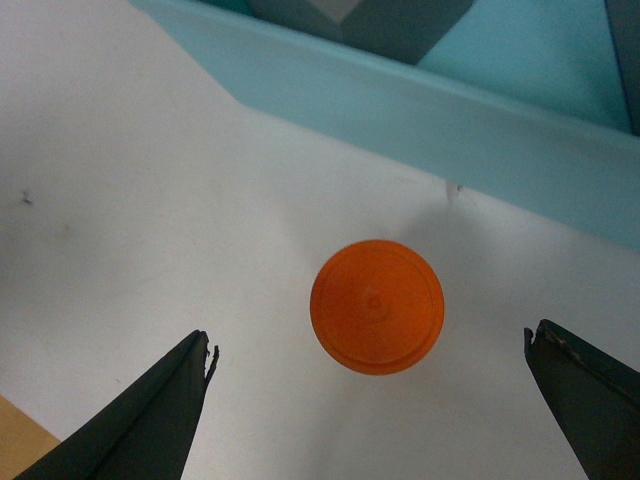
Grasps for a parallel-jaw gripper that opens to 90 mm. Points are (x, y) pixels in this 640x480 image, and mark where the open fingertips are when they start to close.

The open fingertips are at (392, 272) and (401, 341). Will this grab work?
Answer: No

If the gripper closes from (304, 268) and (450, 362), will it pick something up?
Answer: Yes

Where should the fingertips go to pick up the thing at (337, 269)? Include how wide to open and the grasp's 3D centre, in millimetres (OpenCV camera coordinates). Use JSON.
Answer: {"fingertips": [[341, 382], [414, 232]], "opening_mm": 70, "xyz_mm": [24, 26, 167]}

